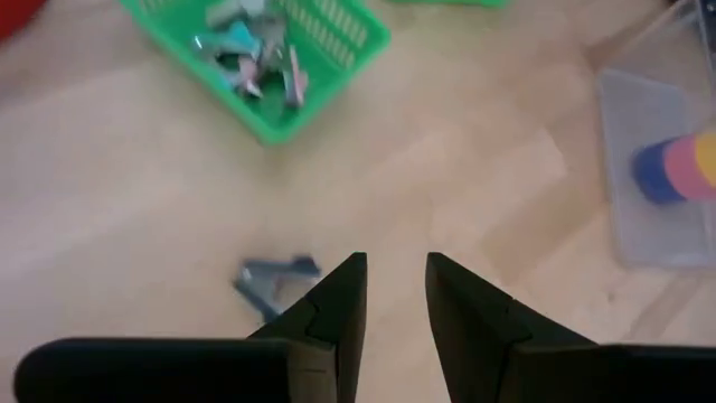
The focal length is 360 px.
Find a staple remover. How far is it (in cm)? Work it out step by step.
Pixel: (275, 279)
Edge pixels: (248, 301), (297, 256)
Size in the image = sqrt((297 - 248)^2 + (301 - 256)^2) = 67 px
Real size ≈ 4.3 cm
Distance = focal length * real size / size in the image = 360 * 4.3 / 67 = 23.1 cm
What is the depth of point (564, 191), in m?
0.331
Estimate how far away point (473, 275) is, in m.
0.087
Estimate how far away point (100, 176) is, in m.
0.226
